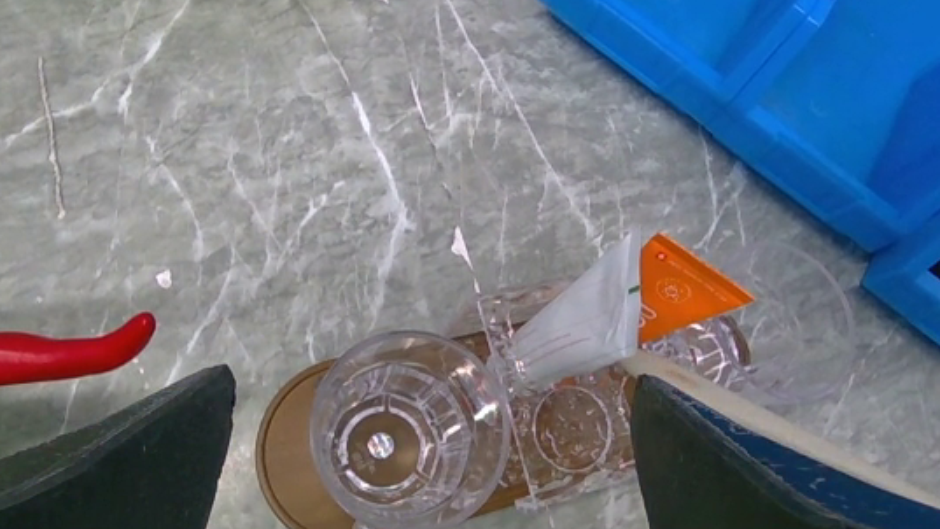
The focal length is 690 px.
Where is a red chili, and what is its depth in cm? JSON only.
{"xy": [4, 359], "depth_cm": 24.7}
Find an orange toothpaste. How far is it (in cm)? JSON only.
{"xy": [680, 286], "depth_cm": 27.8}
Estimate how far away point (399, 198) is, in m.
0.439
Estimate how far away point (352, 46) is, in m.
0.463
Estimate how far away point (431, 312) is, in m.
0.421
